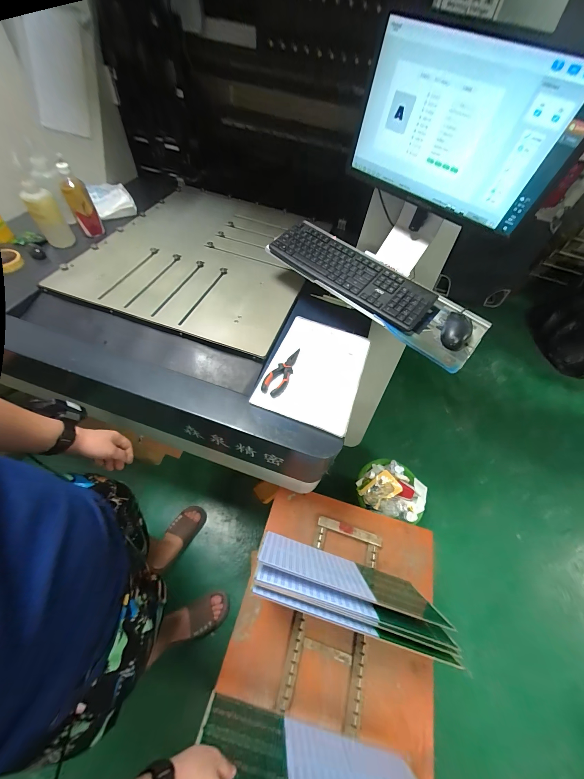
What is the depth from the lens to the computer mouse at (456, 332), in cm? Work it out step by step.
Opposite edges: (456, 311), (456, 351)
Real size parallel to the image plane ≈ 9.5 cm
Size in pixels = 351 − 311 = 40 px
Focal length ≈ 270 px
Depth = focal length × real size / size in pixels = 270 × 9.5 / 40 = 64.1 cm
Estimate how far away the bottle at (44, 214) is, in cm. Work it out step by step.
Opposite edges: (25, 180), (68, 248)
Real size parallel to the image plane ≈ 24.3 cm
Size in pixels = √((68 − 25)² + (248 − 180)²) = 80 px
Depth = focal length × real size / size in pixels = 270 × 24.3 / 80 = 82.0 cm
